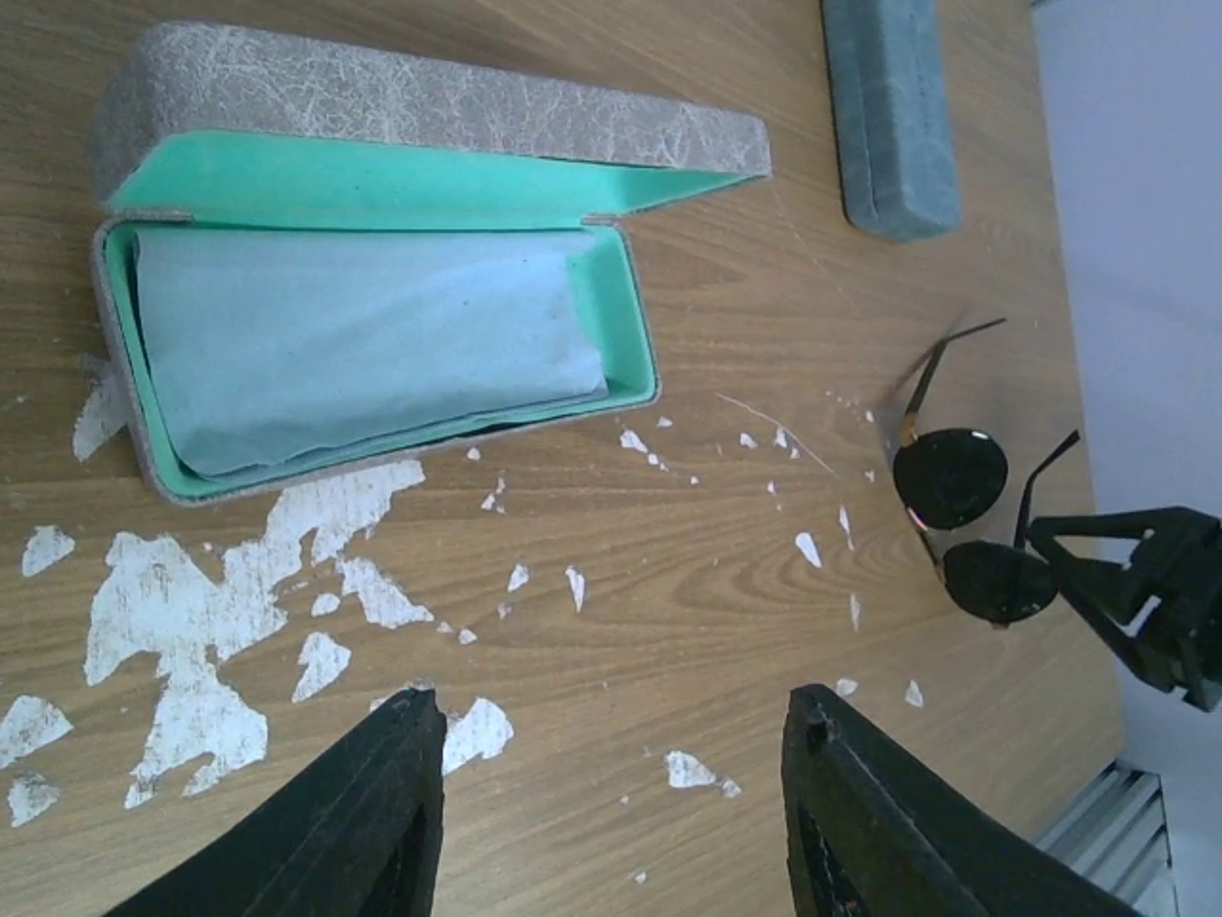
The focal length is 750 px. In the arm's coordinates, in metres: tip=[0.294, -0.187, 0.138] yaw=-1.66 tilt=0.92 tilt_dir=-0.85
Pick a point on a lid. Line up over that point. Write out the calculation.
Lid: pixel (226, 123)
Going straight down, the gripper lands at: (278, 668)
Offset right in the picture ≈ -0.040 m
Offset up in the picture ≈ 0.090 m
Picture right, in the arm's axes = (cos(yaw), sin(yaw)) = (cos(-1.66), sin(-1.66)) = (-0.089, -0.996)
Picture up, in the arm's axes = (-sin(yaw), cos(yaw)) = (0.996, -0.089)
Move = offset right × picture right + offset up × picture up = -0.040 × (-0.089, -0.996) + 0.090 × (0.996, -0.089) = (0.093, 0.032) m
New position = tip + move = (0.294, -0.187) + (0.093, 0.032) = (0.387, -0.155) m
Length of the move = √(0.093² + 0.032²) = 0.098 m
Lined up before moving (within 0.02 m)? 0.098 ≥ 0.02, so no
